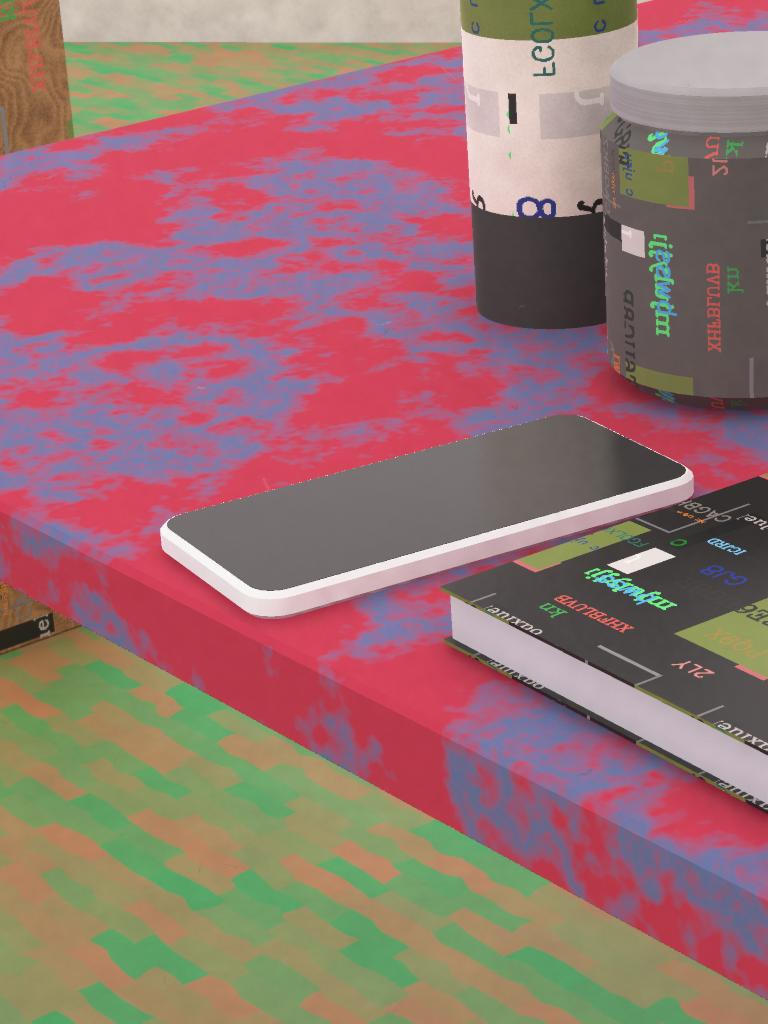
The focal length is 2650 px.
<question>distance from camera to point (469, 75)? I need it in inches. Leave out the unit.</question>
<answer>35.6</answer>
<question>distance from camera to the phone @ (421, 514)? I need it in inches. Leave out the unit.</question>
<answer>29.4</answer>
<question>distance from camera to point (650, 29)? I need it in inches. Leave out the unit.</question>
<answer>53.3</answer>
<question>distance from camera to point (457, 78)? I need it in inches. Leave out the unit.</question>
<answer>50.4</answer>
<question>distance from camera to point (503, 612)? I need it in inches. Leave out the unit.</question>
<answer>26.0</answer>
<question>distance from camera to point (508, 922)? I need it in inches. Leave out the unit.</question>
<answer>73.6</answer>
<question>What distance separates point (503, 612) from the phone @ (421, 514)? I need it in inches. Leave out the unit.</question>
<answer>3.6</answer>
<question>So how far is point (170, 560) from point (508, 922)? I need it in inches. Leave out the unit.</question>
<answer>45.8</answer>
